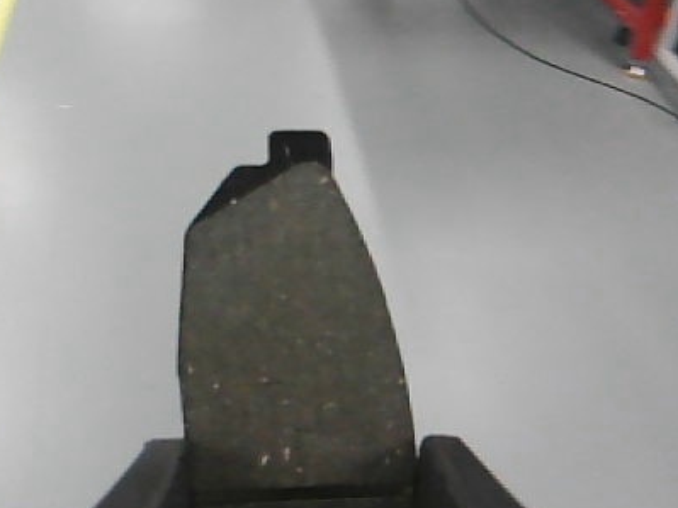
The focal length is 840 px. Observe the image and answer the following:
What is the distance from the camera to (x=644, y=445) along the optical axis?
4.756 feet

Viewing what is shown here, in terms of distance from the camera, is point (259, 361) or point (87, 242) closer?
point (259, 361)

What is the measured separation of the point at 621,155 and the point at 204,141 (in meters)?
1.054

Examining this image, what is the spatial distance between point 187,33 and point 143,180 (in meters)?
0.817

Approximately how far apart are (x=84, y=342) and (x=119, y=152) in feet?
2.189

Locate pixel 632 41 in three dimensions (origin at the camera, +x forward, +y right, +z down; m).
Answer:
(2.677, 0.903, -0.653)

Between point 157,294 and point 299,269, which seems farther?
point 157,294

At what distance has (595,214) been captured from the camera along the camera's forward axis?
197.5 centimetres

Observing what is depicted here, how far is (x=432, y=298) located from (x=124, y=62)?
49.72 inches

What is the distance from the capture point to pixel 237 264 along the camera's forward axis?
0.134 meters

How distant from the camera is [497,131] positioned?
2.251 meters

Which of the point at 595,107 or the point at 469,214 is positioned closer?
the point at 469,214

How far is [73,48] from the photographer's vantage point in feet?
8.174

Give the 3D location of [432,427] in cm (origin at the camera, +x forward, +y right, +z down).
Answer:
(144.8, 16.1, 30.1)

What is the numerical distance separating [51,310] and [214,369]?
5.180 ft

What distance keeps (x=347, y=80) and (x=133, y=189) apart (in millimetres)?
775

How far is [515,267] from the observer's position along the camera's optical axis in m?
1.809

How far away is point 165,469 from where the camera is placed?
113mm

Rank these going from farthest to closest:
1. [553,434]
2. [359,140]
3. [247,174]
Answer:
[359,140], [553,434], [247,174]

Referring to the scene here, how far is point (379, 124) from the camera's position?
2243 mm

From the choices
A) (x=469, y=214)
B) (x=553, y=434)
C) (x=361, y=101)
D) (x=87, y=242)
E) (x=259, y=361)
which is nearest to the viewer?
(x=259, y=361)

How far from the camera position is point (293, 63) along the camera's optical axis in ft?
8.160

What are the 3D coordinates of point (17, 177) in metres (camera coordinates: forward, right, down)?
(1.956, -0.753, -0.179)
